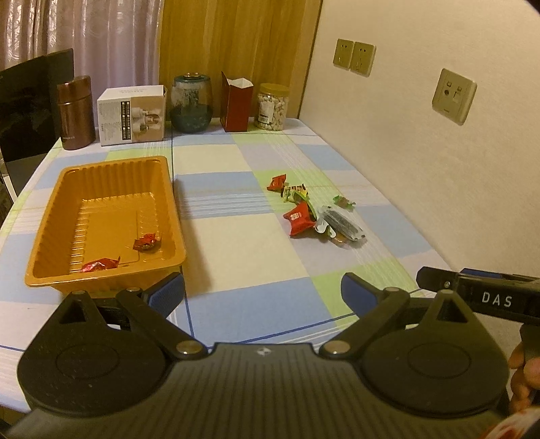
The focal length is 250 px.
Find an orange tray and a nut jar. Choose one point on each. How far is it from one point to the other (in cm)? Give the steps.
Orange tray: at (102, 206), depth ≈ 40.2 cm
Nut jar: at (272, 96), depth ≈ 70.9 cm
Gap in the image plane ≈ 47.4 cm
Depth gap = 70.9 - 40.2 = 30.7 cm
Total distance = sqrt(gap in the image plane^2 + depth gap^2) = sqrt(47.4^2 + 30.7^2) = 56.5 cm
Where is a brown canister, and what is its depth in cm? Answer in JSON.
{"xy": [76, 108], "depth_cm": 49.3}
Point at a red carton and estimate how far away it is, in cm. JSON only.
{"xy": [237, 92], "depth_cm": 64.4}
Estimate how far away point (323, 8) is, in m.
0.632
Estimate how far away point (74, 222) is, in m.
0.351
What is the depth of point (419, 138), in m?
0.445
